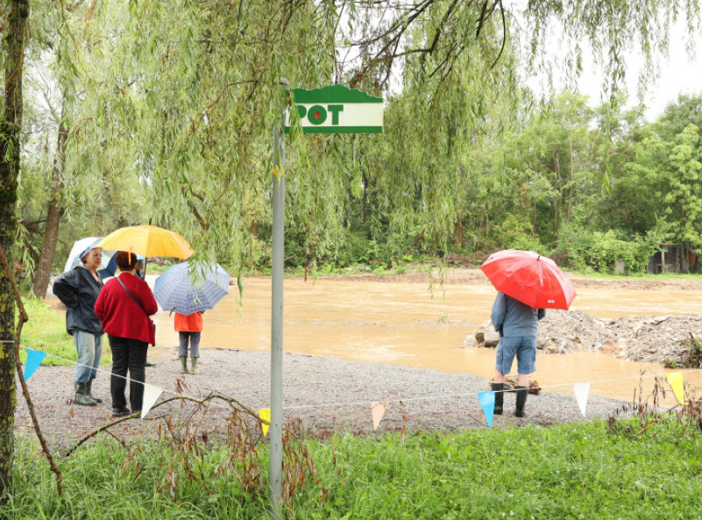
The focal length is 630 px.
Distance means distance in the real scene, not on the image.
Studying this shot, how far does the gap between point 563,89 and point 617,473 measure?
2.90 m

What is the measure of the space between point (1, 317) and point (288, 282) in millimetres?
29131

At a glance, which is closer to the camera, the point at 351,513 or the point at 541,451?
the point at 351,513

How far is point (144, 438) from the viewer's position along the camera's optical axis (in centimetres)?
471

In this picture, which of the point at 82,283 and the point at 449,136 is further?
the point at 82,283

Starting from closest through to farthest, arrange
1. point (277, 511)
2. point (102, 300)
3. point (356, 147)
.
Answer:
point (277, 511) → point (356, 147) → point (102, 300)

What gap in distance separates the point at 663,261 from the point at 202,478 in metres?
41.6

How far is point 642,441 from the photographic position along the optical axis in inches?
218

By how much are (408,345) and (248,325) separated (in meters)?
4.89

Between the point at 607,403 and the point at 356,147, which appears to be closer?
the point at 356,147

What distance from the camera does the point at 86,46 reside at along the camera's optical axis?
285 inches

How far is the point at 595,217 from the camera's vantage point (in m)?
43.4

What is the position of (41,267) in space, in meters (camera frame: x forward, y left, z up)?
(16.69, 8.09, -0.20)

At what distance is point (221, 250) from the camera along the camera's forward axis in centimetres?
374

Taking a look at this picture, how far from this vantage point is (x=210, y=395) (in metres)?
3.92

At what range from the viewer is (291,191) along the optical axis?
174 inches

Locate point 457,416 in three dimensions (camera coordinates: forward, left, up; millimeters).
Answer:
(6849, -1136, -1676)

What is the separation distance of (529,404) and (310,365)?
431 centimetres

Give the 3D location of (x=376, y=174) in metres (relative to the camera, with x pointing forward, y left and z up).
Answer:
(4.86, -0.20, 0.66)

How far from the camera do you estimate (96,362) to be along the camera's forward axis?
22.9ft

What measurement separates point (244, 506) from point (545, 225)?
1769 inches

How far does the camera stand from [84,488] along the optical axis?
3580 millimetres

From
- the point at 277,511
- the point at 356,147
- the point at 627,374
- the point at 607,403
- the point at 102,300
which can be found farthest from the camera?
the point at 627,374
